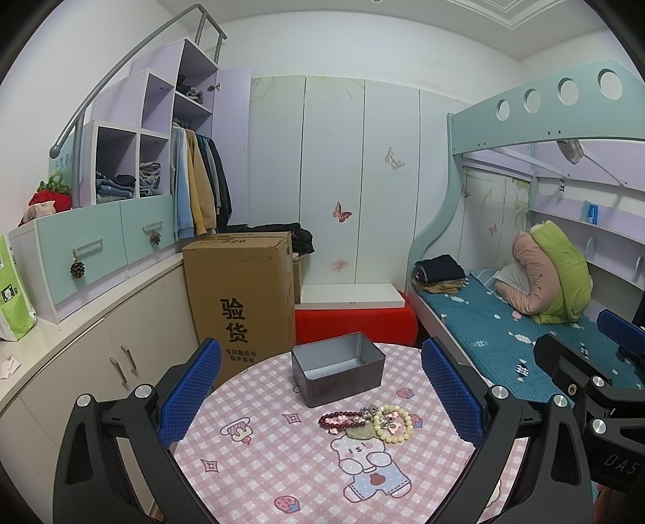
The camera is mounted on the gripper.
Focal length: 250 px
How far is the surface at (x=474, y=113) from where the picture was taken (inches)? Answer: 42.2 inches
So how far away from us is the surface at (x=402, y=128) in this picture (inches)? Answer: 56.8 inches
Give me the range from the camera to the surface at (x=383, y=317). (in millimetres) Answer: 1452 millimetres
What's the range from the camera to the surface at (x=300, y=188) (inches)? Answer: 61.9 inches
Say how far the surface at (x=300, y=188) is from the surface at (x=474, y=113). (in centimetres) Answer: 123.1 centimetres
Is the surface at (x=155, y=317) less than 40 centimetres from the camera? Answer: no
